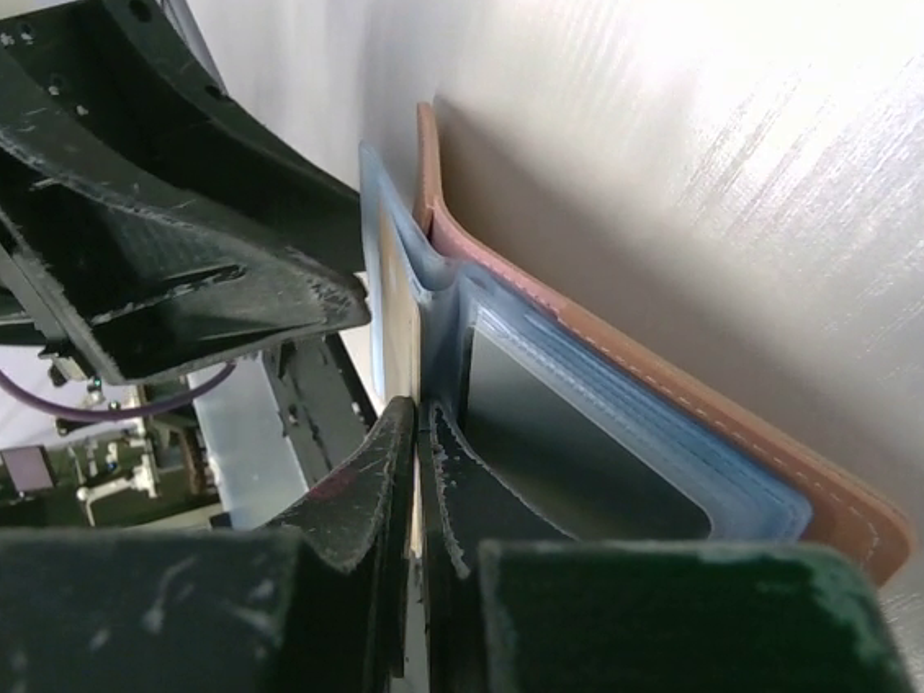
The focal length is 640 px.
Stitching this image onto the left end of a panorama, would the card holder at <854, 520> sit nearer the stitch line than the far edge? yes
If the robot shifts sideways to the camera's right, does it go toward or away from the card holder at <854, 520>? toward
